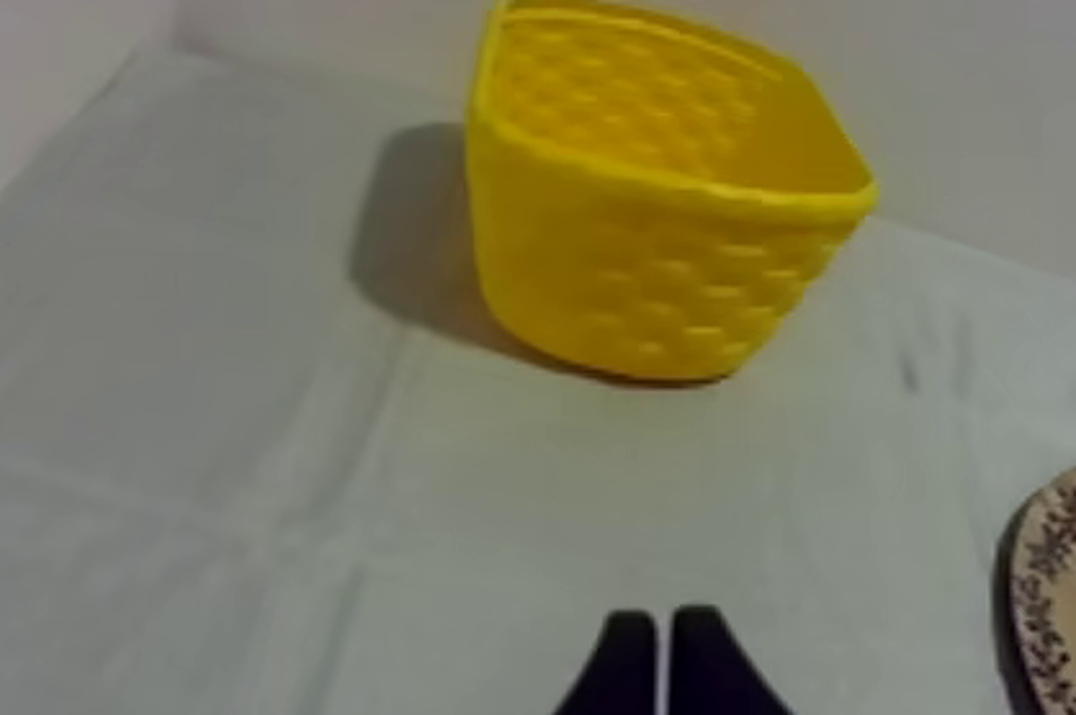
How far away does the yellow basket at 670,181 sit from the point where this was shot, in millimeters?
388 millimeters or so.
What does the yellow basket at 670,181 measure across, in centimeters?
It measures about 16.9 centimeters.
